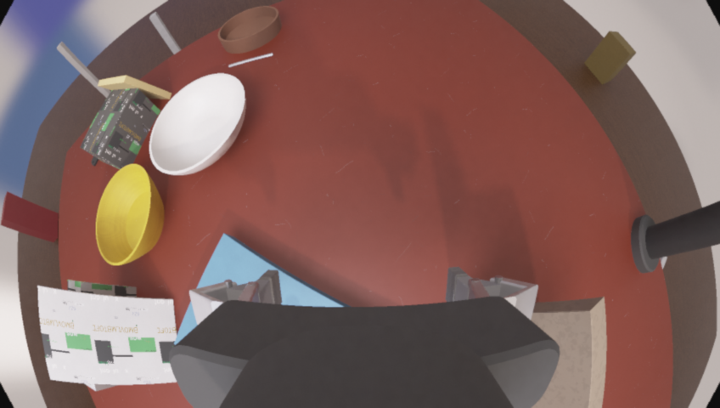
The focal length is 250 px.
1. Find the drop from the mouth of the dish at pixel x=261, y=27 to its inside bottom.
About 0.02 meters.
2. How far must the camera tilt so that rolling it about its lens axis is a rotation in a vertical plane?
About 73°.
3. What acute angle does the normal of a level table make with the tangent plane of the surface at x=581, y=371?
About 13°.
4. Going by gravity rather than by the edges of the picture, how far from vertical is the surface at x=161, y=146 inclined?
About 29°.
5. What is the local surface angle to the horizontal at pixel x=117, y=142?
About 90°.
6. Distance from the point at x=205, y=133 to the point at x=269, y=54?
About 0.14 meters.
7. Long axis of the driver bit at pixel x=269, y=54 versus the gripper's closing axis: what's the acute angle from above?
About 8°.
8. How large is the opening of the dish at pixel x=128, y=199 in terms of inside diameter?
About 0.11 meters.
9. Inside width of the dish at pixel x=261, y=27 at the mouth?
About 0.10 meters.
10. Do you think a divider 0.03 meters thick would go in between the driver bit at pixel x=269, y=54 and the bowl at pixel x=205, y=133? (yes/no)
Yes.
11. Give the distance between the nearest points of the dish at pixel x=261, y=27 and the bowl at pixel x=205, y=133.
About 0.09 meters.
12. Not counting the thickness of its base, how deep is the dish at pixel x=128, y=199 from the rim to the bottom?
About 0.04 meters.
